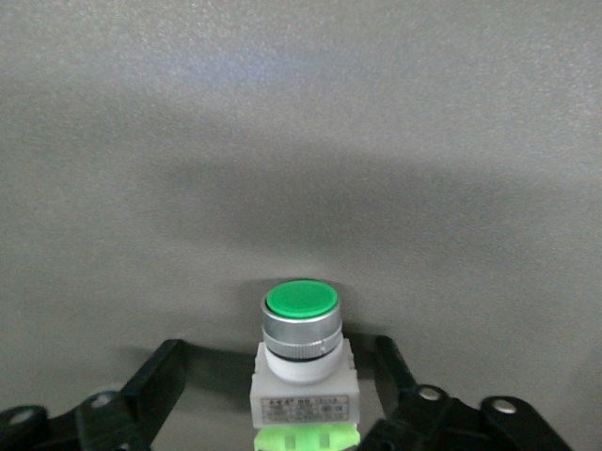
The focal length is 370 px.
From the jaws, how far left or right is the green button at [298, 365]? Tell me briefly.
Close to 9mm to the right.

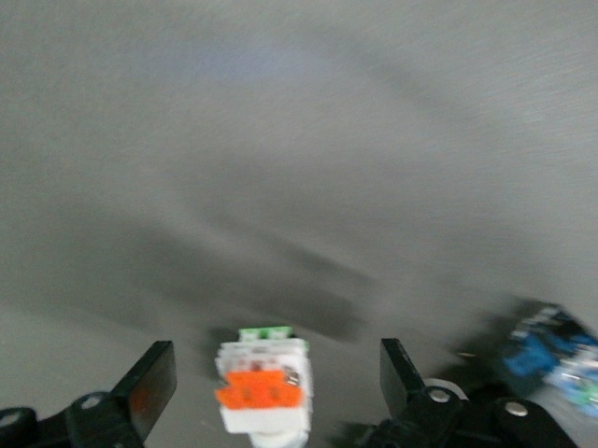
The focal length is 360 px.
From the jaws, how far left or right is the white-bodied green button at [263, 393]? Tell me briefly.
Close to 5mm to the left.

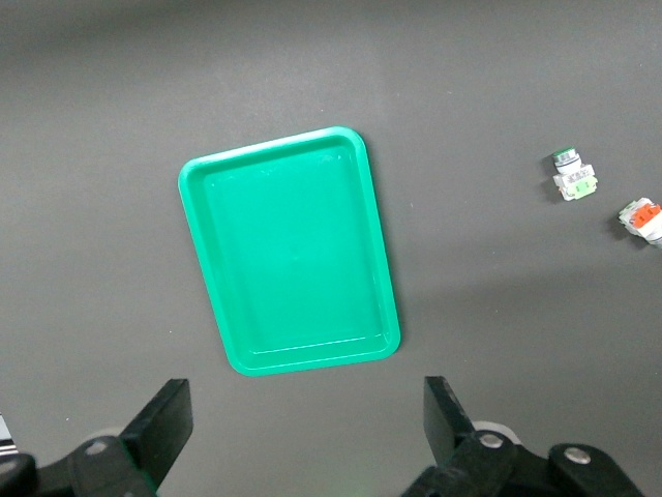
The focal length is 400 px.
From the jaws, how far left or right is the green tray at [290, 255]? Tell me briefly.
Close to 55mm to the left.

